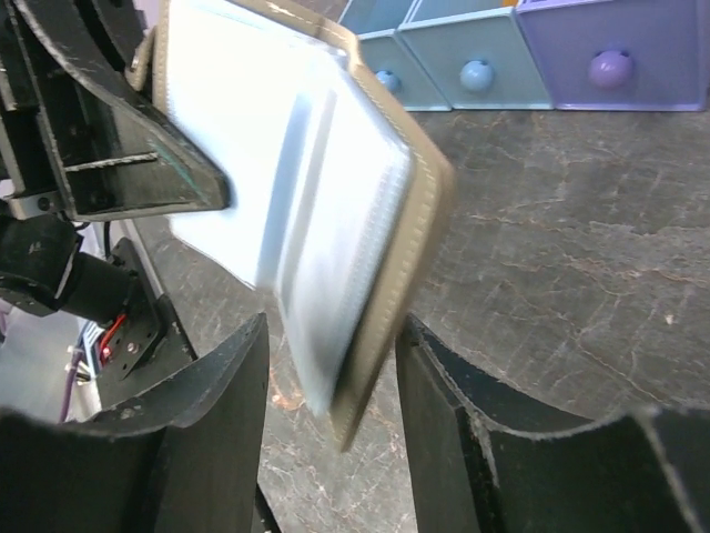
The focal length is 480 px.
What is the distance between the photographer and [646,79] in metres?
0.237

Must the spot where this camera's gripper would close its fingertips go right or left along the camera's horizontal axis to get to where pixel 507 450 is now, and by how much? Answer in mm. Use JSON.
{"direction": "right", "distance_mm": 24}

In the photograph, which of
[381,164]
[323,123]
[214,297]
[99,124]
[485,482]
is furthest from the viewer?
[214,297]

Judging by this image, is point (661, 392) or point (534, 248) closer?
point (661, 392)

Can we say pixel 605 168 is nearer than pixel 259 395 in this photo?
No

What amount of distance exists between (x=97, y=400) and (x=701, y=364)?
0.487 metres

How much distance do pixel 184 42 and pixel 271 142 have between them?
4.9 centimetres

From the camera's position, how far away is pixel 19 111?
19.7 centimetres

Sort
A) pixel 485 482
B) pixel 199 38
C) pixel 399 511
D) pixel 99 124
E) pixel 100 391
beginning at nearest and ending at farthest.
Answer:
pixel 485 482
pixel 199 38
pixel 99 124
pixel 399 511
pixel 100 391

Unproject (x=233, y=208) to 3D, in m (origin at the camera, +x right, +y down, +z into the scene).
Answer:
(-0.047, -0.022, 0.182)

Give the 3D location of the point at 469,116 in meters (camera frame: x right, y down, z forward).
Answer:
(0.078, -0.103, 0.330)

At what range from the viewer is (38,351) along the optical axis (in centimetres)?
60.3

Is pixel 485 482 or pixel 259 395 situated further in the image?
pixel 259 395

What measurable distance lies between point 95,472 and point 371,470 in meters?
0.238

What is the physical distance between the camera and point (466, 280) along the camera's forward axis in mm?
279

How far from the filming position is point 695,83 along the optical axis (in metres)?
0.227

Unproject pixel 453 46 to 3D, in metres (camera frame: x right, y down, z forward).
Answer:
(0.056, -0.126, 0.277)

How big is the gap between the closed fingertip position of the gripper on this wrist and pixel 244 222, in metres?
0.058

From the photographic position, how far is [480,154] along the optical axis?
310 mm

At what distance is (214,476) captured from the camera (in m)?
0.080

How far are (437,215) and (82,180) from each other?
17.2 centimetres

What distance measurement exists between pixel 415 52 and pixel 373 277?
22.7 centimetres

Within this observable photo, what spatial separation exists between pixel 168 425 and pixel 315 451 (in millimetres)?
247

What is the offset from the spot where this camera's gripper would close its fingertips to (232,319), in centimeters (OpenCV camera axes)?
(-9.5, 2.6, 24.4)

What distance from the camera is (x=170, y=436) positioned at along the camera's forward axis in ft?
0.197

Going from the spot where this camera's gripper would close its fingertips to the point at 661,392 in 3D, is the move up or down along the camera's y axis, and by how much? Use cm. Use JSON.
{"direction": "down", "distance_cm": 3.5}

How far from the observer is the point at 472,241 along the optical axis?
0.944 feet
